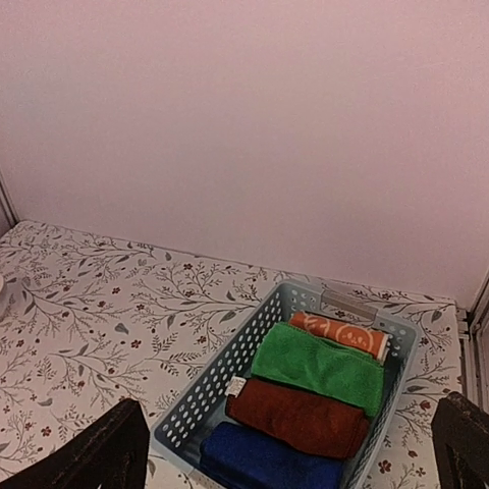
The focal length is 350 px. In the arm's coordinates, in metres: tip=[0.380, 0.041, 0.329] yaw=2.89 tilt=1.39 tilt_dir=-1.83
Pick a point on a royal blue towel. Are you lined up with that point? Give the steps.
Royal blue towel: pixel (264, 460)
Where the gripper would land if lowered straight down: below the image
Error right in the image ≈ -0.027 m
Error up in the image ≈ 0.074 m
Image right, in the arm's axes = (cos(yaw), sin(yaw)) = (cos(2.89), sin(2.89)) = (-0.969, 0.249)
Image up, in the arm's axes = (-sin(yaw), cos(yaw)) = (-0.249, -0.969)
Move = error right × image right + error up × image up = -0.027 × (-0.969, 0.249) + 0.074 × (-0.249, -0.969) = (0.008, -0.078) m
Goal = tip + move = (0.380, 0.041) + (0.008, -0.078) = (0.388, -0.037) m
Length of the move = √(0.008² + (-0.078)²) = 0.078 m
Lined up (within 0.02 m)? 0.078 ≥ 0.02, so no
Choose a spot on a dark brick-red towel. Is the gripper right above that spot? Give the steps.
Dark brick-red towel: pixel (304, 419)
Where the gripper would land if lowered straight down: below the image
Error right in the image ≈ 0.015 m
Error up in the image ≈ 0.122 m
Image right, in the arm's axes = (cos(yaw), sin(yaw)) = (cos(2.89), sin(2.89)) = (-0.969, 0.249)
Image up, in the arm's axes = (-sin(yaw), cos(yaw)) = (-0.249, -0.969)
Move = error right × image right + error up × image up = 0.015 × (-0.969, 0.249) + 0.122 × (-0.249, -0.969) = (-0.045, -0.114) m
Goal = tip + move = (0.380, 0.041) + (-0.045, -0.114) = (0.335, -0.073) m
Length of the move = √((-0.045)² + (-0.114)²) = 0.123 m
Lined up (within 0.02 m)? 0.123 ≥ 0.02, so no
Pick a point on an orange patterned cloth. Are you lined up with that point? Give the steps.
Orange patterned cloth: pixel (340, 335)
Where the gripper would land if lowered straight down: below the image
Error right in the image ≈ 0.068 m
Error up in the image ≈ 0.234 m
Image right, in the arm's axes = (cos(yaw), sin(yaw)) = (cos(2.89), sin(2.89)) = (-0.969, 0.249)
Image up, in the arm's axes = (-sin(yaw), cos(yaw)) = (-0.249, -0.969)
Move = error right × image right + error up × image up = 0.068 × (-0.969, 0.249) + 0.234 × (-0.249, -0.969) = (-0.124, -0.210) m
Goal = tip + move = (0.380, 0.041) + (-0.124, -0.210) = (0.256, -0.169) m
Length of the move = √((-0.124)² + (-0.210)²) = 0.244 m
Lined up (within 0.02 m)? 0.244 ≥ 0.02, so no
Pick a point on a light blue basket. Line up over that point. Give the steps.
Light blue basket: pixel (204, 393)
Where the gripper would land if lowered straight down: below the image
Error right in the image ≈ -0.100 m
Error up in the image ≈ 0.155 m
Image right, in the arm's axes = (cos(yaw), sin(yaw)) = (cos(2.89), sin(2.89)) = (-0.969, 0.249)
Image up, in the arm's axes = (-sin(yaw), cos(yaw)) = (-0.249, -0.969)
Move = error right × image right + error up × image up = -0.100 × (-0.969, 0.249) + 0.155 × (-0.249, -0.969) = (0.058, -0.175) m
Goal = tip + move = (0.380, 0.041) + (0.058, -0.175) = (0.438, -0.134) m
Length of the move = √(0.058² + (-0.175)²) = 0.184 m
Lined up before moving (within 0.02 m)? 0.184 ≥ 0.02, so no
